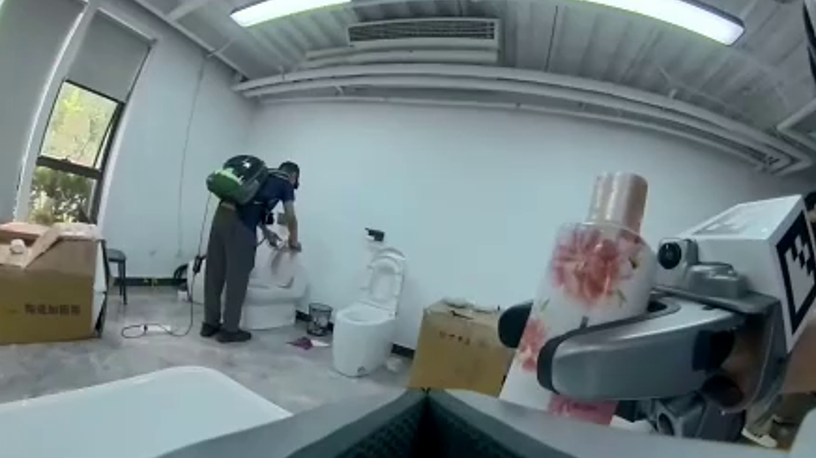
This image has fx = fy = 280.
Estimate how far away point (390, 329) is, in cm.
226.2
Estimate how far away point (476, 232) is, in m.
2.530
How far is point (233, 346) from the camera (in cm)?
188.5
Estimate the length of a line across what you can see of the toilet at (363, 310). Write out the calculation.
True span ≈ 43.0 cm
Endpoints: (344, 307), (396, 316)
Span in the image = √((396 − 344)² + (316 − 307)²) = 53 px
